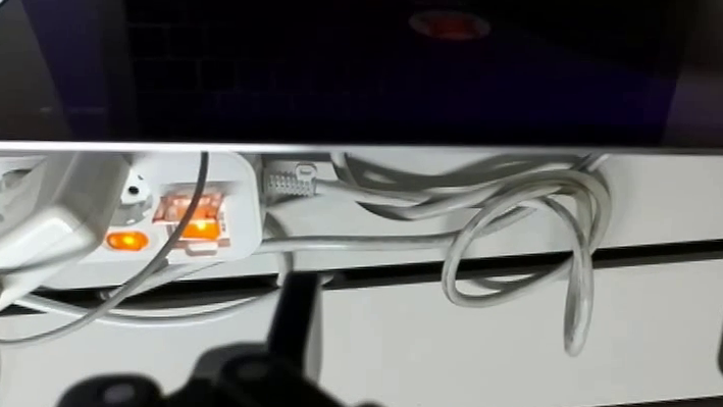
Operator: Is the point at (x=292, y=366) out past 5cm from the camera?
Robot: Yes
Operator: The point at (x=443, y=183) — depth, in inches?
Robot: ~17.4in
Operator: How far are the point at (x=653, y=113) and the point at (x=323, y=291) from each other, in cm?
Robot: ~32.2cm
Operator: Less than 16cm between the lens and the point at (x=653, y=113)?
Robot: No
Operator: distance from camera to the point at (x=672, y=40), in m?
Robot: ~0.255m
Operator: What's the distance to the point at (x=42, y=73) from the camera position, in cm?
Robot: ~20.8cm
